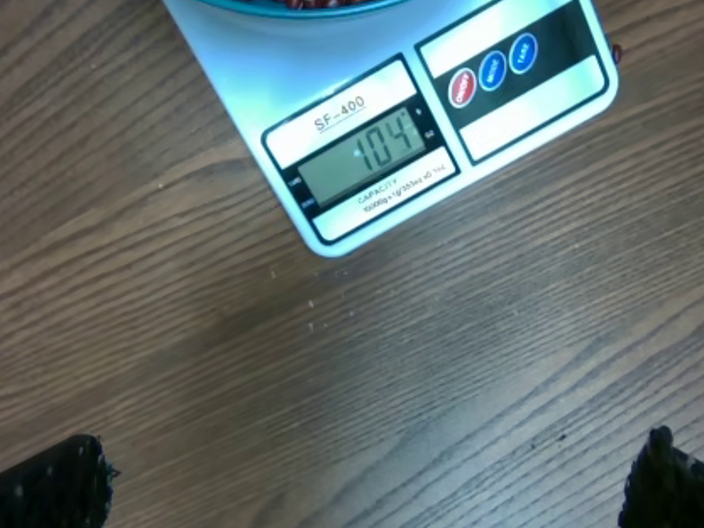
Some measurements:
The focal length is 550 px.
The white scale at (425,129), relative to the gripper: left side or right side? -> right
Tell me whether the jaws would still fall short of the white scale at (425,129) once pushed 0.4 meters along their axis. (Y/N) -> N.
